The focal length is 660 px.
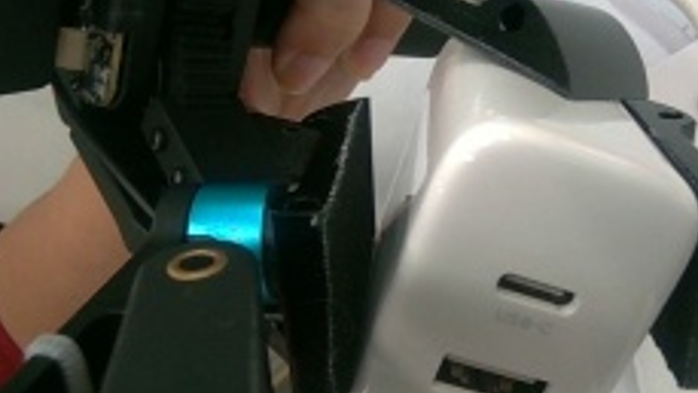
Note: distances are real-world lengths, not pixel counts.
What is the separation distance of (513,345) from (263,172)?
0.269ft

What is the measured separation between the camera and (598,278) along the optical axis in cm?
6.5

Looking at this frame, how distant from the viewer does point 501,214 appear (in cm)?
6.4

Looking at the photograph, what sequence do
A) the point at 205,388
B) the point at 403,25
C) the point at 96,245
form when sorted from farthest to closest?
the point at 96,245
the point at 403,25
the point at 205,388

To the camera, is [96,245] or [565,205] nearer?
[565,205]

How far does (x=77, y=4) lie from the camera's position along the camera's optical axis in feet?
0.472

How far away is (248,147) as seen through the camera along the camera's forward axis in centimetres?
14.5

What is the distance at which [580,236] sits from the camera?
0.064m

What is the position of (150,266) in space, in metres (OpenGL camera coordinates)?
(-0.020, -0.007, -0.071)

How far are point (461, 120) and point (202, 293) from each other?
31 mm

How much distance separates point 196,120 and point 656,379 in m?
0.123

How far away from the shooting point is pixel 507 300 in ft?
0.223

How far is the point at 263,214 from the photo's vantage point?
0.078 m

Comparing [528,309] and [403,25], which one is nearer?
[528,309]

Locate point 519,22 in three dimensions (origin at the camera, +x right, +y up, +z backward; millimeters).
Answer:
(22, 22, -83)

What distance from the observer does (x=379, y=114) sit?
0.395m

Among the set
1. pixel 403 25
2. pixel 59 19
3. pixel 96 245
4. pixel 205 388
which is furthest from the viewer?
pixel 96 245

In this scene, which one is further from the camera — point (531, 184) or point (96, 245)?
point (96, 245)

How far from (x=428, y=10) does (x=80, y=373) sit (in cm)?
5.9

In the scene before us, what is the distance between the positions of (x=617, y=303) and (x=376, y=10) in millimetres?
120

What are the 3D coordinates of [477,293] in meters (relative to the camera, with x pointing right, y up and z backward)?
(0.013, -0.010, -0.068)

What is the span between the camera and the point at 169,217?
8.3cm

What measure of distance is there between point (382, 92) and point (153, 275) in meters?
0.342
